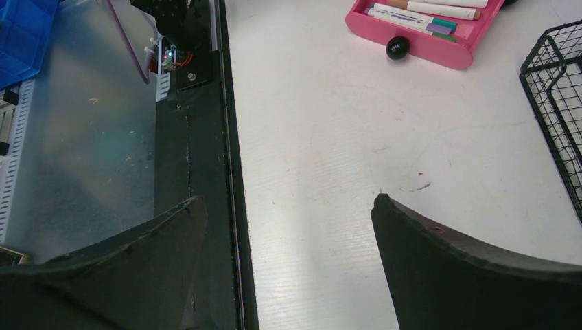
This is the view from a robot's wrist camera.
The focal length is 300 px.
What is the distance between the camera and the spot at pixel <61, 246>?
49.9 cm
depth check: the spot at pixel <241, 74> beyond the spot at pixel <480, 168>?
yes
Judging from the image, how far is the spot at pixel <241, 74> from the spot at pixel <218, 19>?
14.0 cm
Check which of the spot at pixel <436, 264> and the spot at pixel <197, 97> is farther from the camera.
the spot at pixel <197, 97>
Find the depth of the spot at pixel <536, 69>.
35.3 cm
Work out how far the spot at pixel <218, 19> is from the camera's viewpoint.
54.2 cm
